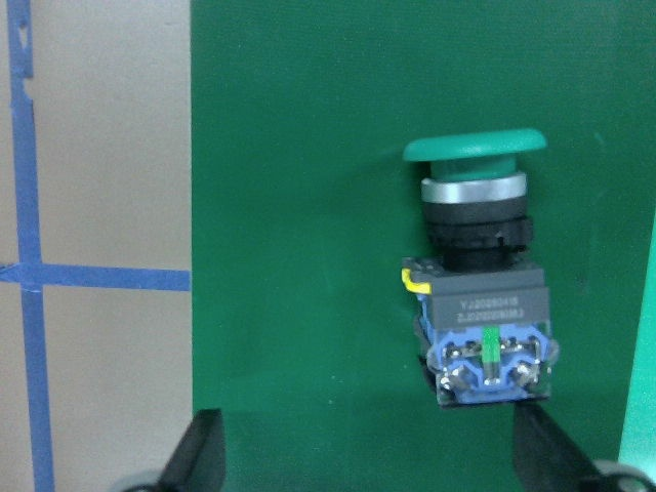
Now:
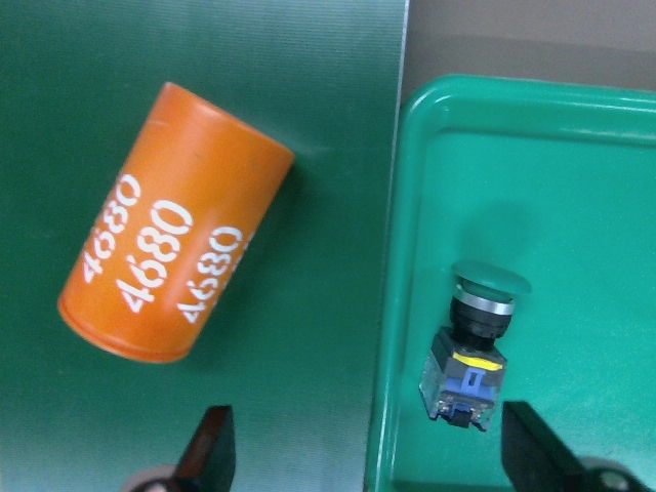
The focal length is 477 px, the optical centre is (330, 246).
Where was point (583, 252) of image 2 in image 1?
out of view
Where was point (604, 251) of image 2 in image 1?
out of view
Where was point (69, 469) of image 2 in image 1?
out of view
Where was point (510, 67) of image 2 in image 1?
out of view
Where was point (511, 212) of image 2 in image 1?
out of view
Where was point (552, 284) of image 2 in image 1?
out of view
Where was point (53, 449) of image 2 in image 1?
out of view
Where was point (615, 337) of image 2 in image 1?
out of view
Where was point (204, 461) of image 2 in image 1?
on the gripper
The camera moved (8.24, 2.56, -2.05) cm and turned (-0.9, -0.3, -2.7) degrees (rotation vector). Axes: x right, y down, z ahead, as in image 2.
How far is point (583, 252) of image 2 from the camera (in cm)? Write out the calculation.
Match in image 1: out of view, so can't triangulate
Depth by eye ≈ 25.4 cm
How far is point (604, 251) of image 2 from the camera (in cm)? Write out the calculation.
Match in image 1: out of view, so can't triangulate
Depth by eye ≈ 25.4 cm
